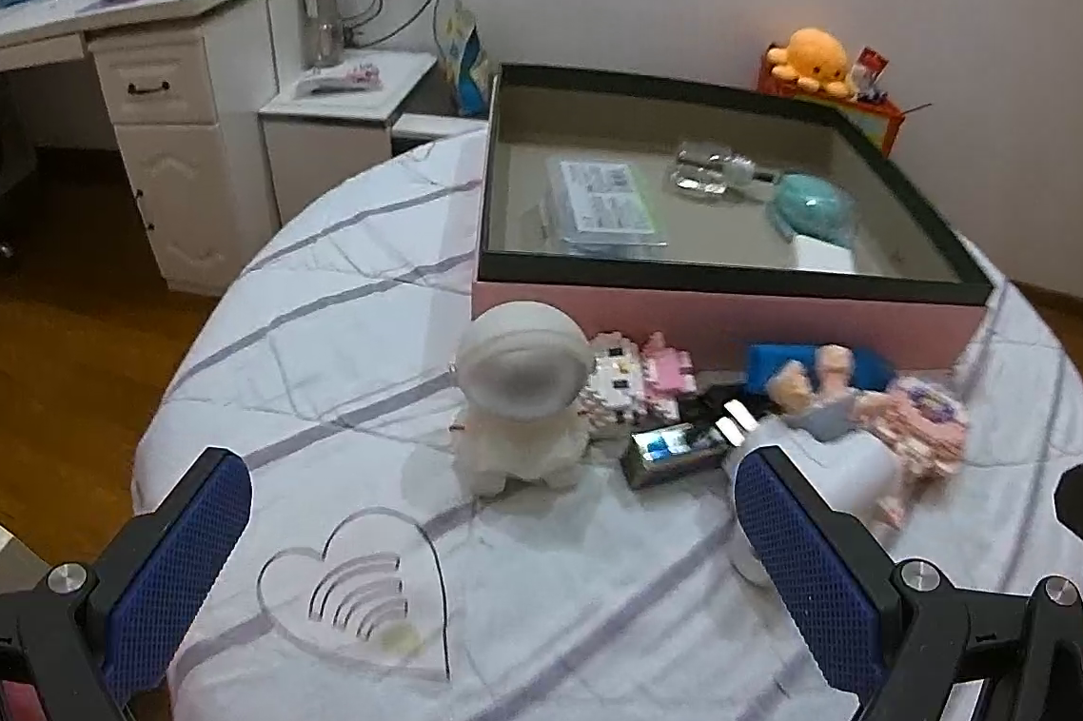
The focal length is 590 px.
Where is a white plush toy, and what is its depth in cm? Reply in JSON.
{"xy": [525, 362], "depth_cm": 19.2}
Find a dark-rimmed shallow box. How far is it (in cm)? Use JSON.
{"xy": [720, 285], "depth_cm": 23.1}
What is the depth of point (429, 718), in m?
0.142
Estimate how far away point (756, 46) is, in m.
1.222
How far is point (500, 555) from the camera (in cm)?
18.8
